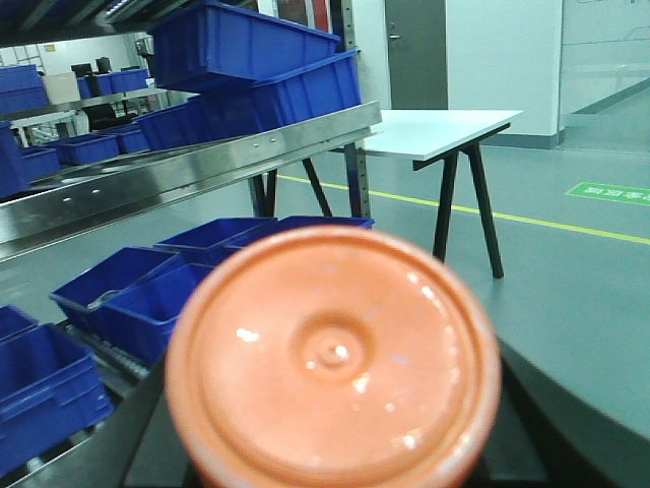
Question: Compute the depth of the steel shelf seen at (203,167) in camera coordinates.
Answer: 46.5 in

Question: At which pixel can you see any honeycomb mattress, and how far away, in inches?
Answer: no honeycomb mattress in this image

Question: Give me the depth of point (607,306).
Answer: 69.5 in

